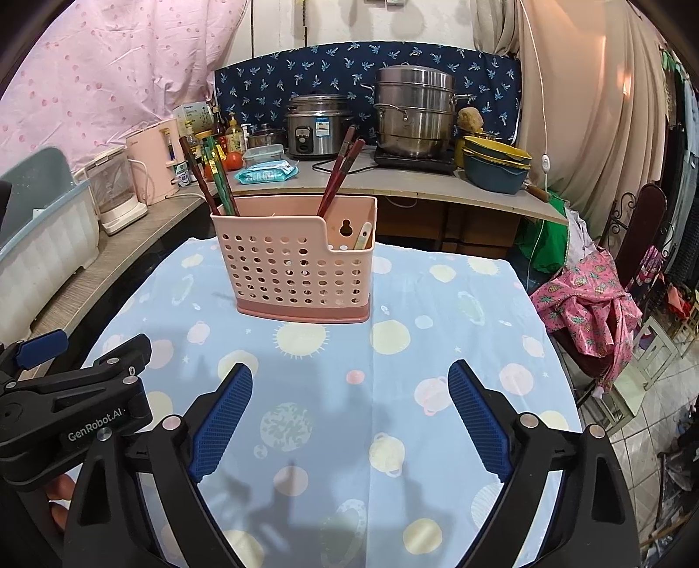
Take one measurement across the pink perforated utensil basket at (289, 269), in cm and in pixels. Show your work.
True size ~ 16.0 cm
Opposite edges: (292, 321), (294, 195)
Apparent size = sqrt((294 - 292)**2 + (321 - 195)**2) = 126 px
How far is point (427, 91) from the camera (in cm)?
64.7
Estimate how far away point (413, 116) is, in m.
0.71
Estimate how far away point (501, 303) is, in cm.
37.6
